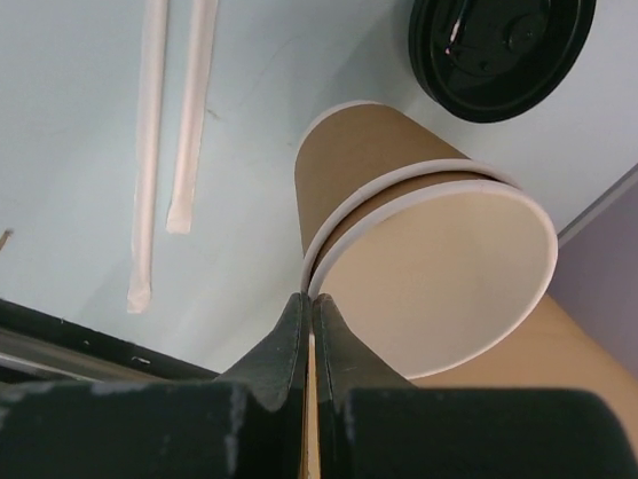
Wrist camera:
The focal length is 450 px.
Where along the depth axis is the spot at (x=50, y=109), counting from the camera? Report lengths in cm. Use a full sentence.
The z-distance from the camera to the spot at (x=50, y=109) is 21 centimeters.
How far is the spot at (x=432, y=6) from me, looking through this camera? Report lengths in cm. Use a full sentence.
In this image, the depth of the spot at (x=432, y=6) is roughly 21 centimeters.
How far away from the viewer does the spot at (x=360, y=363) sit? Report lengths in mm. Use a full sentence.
From the lens, the spot at (x=360, y=363) is about 85 millimeters away.
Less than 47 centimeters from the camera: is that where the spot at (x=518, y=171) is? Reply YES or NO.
YES.
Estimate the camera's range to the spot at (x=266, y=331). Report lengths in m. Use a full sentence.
The spot at (x=266, y=331) has a depth from the camera of 0.33 meters.
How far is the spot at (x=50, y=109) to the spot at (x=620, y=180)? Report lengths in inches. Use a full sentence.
Measured point to point, the spot at (x=50, y=109) and the spot at (x=620, y=180) are 15 inches apart.
